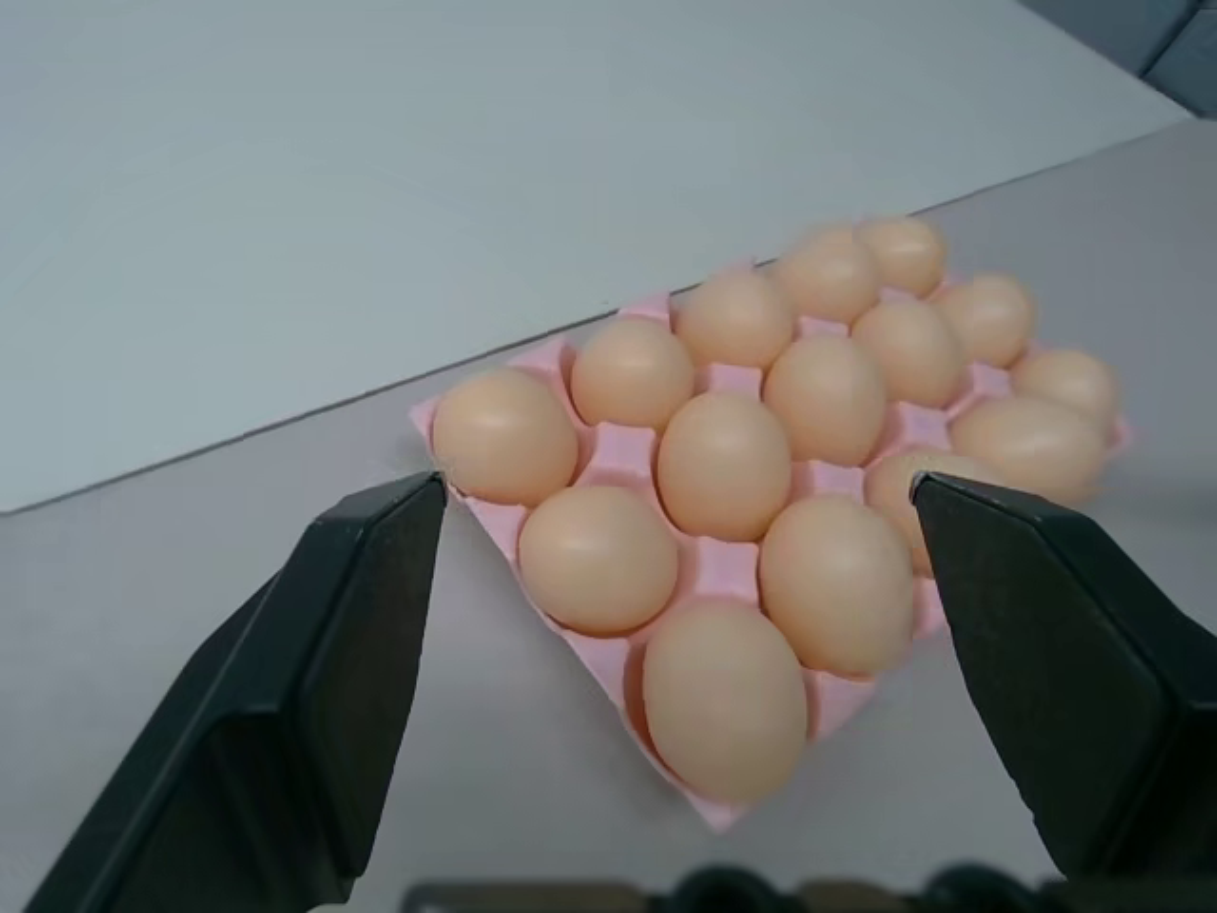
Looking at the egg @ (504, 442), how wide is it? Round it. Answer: 0.04 m
